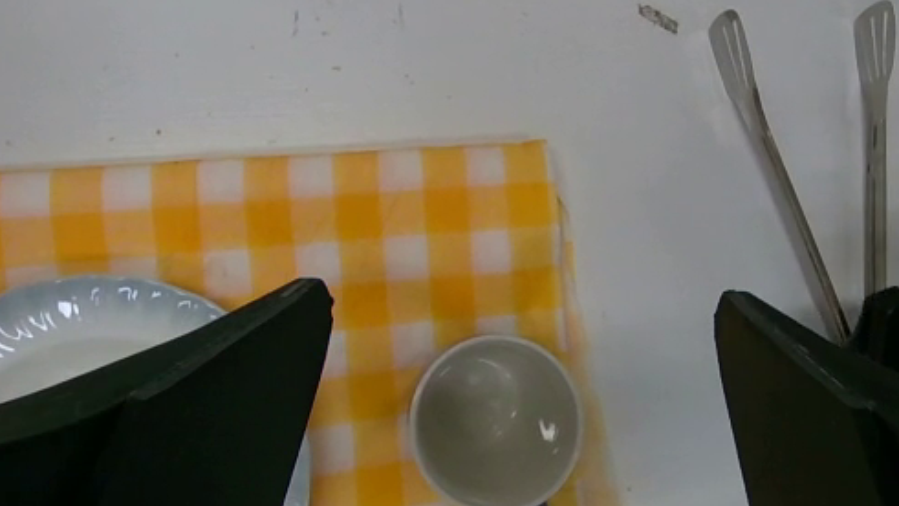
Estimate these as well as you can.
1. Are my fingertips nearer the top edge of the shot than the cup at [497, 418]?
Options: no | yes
yes
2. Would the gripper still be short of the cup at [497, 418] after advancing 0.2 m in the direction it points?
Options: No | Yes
No
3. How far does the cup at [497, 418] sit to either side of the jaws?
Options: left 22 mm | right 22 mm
left 22 mm
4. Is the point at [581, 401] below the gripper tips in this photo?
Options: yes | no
yes
